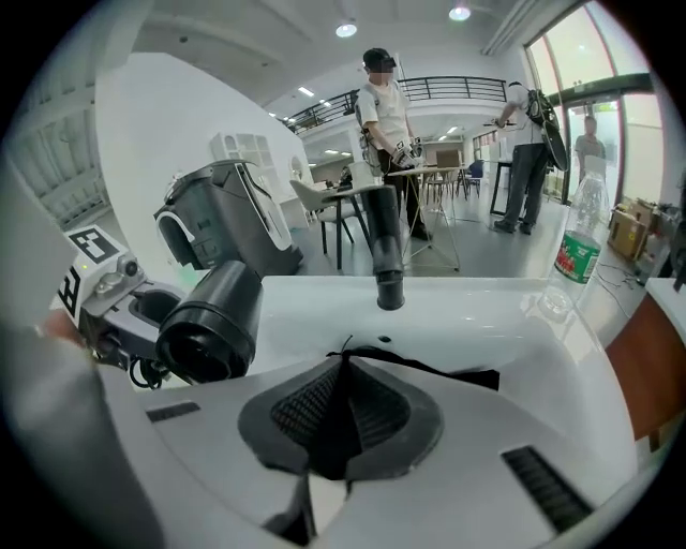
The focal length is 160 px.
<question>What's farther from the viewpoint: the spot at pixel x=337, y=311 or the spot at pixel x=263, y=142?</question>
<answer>spot at pixel x=263, y=142</answer>
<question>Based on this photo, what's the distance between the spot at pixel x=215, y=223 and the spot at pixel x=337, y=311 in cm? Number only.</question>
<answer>99.9</answer>
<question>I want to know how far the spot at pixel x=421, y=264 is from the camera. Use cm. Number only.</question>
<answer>113.0</answer>
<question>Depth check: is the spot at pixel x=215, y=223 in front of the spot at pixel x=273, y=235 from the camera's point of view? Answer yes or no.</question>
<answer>yes</answer>
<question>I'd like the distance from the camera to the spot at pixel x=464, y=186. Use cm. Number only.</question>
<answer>250.4</answer>
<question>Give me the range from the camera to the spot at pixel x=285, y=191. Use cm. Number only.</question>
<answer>263.7</answer>
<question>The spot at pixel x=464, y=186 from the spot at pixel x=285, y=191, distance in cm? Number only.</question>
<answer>343.1</answer>
